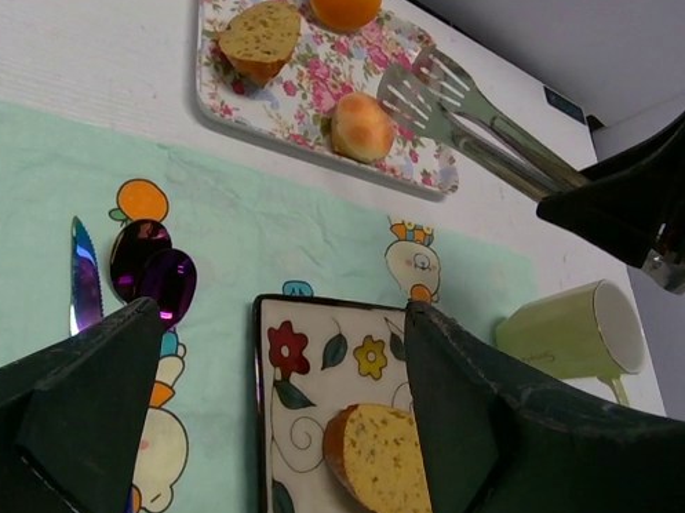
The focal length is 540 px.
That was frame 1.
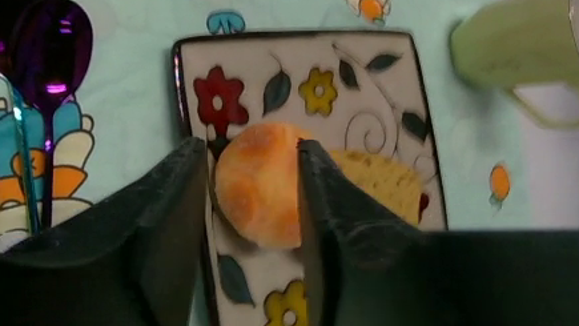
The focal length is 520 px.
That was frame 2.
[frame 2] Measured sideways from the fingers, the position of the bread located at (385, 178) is 8.2 cm right.
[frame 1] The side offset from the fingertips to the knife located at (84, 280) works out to 12.6 cm left.
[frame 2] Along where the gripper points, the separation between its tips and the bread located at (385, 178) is 9.5 cm.
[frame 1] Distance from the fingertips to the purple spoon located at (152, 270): 20.5 cm.
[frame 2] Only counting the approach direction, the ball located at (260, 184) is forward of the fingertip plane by 5.2 cm.
